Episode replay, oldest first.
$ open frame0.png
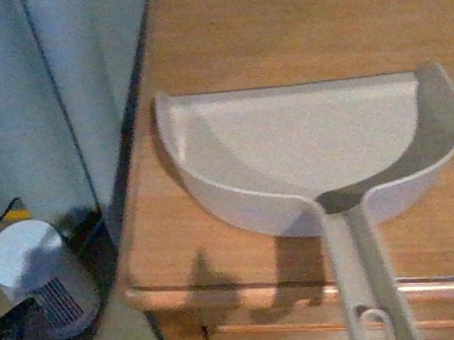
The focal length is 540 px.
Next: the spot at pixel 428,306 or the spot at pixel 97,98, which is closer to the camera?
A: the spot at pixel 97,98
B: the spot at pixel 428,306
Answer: B
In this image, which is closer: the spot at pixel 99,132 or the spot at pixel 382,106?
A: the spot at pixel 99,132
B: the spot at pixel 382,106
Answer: B
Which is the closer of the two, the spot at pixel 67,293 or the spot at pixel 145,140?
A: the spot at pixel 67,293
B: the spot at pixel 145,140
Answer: B
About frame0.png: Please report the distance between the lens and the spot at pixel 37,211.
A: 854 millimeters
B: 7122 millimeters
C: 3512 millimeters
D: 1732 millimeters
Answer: A
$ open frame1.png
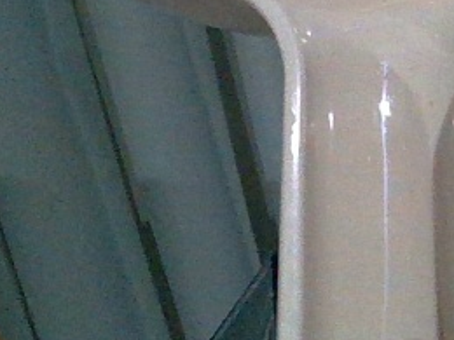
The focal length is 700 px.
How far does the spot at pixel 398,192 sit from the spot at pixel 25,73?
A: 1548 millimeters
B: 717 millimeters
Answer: B
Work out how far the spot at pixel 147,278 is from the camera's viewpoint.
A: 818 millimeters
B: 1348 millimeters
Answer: A
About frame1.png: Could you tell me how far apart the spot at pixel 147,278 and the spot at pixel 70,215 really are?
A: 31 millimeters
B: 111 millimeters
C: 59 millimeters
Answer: B
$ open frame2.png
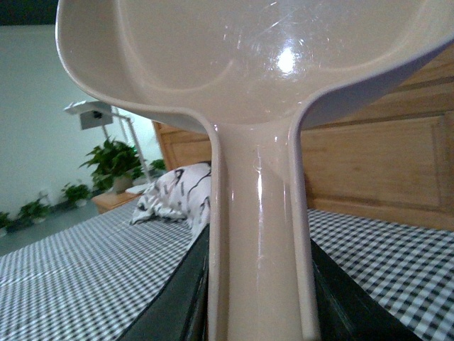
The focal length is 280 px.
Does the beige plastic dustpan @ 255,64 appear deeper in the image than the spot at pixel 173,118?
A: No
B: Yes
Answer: B
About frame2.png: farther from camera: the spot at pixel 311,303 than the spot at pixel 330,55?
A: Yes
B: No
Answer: B
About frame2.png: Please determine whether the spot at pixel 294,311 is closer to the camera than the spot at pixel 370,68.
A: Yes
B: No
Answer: A
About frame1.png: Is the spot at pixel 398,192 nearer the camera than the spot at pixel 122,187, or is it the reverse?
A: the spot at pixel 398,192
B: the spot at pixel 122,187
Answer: A
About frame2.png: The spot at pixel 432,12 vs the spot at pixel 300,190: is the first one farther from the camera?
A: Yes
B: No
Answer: A
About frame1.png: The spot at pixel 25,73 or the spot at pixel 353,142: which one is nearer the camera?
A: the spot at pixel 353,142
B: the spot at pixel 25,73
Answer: A
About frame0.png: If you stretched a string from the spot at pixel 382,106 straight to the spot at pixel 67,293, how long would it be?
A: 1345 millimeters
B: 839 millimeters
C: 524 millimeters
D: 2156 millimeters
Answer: C
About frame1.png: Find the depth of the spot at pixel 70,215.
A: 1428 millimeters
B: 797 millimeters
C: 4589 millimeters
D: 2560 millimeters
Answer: B
